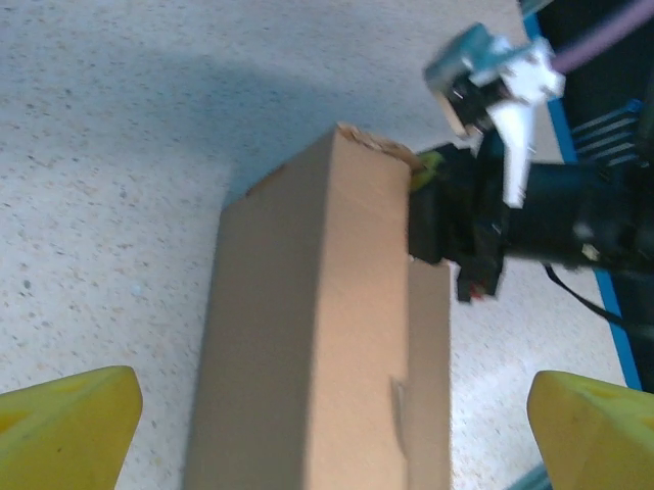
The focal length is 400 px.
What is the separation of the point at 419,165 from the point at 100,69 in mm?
254

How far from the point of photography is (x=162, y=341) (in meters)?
0.288

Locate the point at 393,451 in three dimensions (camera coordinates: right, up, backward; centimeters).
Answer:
(3.2, -10.0, -19.0)

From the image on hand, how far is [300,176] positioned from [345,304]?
77mm

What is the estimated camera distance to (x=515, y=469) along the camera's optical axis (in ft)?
1.469

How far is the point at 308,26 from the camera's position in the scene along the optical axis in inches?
16.47

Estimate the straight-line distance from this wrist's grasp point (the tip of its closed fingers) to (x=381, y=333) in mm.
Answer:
108

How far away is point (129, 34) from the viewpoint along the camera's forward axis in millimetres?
319

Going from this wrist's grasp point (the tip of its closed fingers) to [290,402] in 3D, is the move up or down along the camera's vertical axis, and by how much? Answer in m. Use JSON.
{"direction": "down", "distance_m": 0.040}

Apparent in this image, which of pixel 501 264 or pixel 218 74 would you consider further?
pixel 218 74

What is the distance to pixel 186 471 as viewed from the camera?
0.279 meters

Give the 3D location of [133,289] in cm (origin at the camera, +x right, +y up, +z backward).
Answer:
(-13.9, -3.2, -28.5)

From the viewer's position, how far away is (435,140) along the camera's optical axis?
0.488 m

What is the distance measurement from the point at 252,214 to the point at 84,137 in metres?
0.140

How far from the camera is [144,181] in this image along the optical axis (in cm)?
30.3

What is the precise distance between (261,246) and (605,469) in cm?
20.5

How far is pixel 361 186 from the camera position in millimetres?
206

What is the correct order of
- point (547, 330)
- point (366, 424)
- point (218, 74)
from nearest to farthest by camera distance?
point (366, 424), point (218, 74), point (547, 330)

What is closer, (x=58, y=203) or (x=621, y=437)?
(x=621, y=437)

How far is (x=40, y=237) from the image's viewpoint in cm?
26.2

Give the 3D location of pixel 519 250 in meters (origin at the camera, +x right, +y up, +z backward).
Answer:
(0.104, -0.003, -0.214)

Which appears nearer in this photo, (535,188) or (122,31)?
(535,188)

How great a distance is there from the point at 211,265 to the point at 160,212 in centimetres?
5.6

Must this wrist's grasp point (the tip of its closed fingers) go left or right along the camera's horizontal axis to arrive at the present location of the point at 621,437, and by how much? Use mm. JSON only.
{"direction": "right", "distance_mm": 47}

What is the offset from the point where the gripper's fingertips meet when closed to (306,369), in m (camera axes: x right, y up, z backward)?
(-0.011, -0.023, -0.089)

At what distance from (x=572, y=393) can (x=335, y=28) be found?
1.486 feet

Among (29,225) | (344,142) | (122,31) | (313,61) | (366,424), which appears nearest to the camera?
(366,424)
